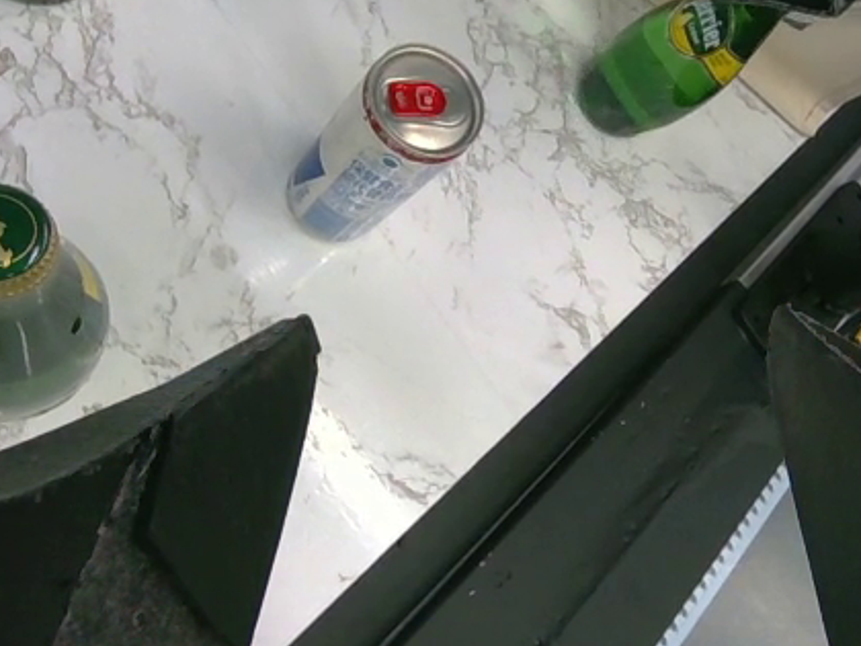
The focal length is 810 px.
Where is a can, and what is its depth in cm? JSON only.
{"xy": [415, 115], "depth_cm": 32.8}
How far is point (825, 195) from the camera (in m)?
0.661
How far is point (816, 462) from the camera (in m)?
0.119
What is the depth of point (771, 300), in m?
0.585
